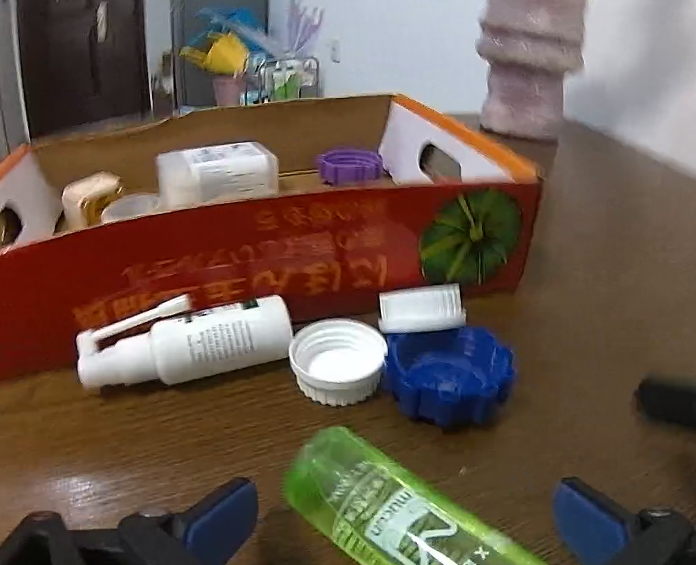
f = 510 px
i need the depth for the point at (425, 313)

21.9 centimetres

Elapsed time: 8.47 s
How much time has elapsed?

8.47 seconds have elapsed.

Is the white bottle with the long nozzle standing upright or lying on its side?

Lying on its side

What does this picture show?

A gripper is over a brown wooden table with a green bottle, a white bottle with a nozzle, white and blue caps, and a red cardboard box holding more items.

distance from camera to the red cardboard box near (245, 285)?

23.1 centimetres

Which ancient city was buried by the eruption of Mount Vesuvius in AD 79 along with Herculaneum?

Pompeii

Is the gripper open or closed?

Open

